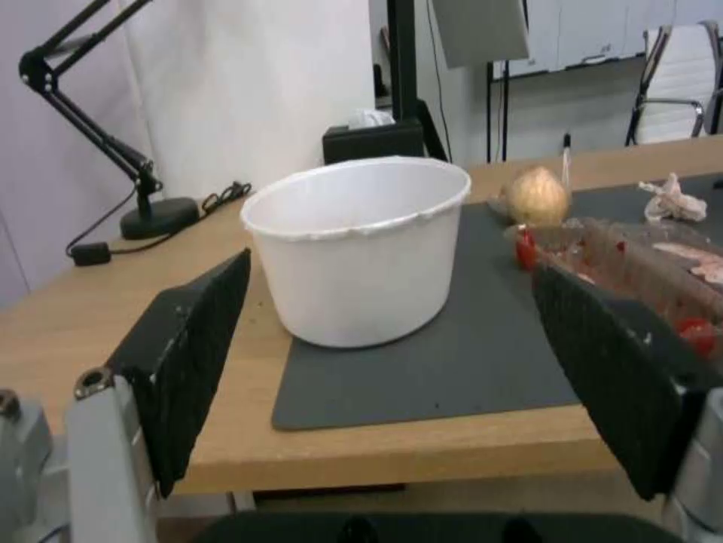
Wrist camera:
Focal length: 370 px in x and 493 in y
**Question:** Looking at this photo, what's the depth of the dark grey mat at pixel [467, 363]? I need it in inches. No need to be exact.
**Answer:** 12

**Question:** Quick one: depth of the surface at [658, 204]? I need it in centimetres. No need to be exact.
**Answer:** 47

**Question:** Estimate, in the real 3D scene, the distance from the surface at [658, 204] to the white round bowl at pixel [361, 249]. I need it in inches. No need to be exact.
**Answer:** 17

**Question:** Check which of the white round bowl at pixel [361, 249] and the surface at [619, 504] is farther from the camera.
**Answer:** surface at [619, 504]

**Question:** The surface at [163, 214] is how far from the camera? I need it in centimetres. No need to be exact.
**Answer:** 70

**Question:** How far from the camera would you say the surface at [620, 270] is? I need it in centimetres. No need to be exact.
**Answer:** 34

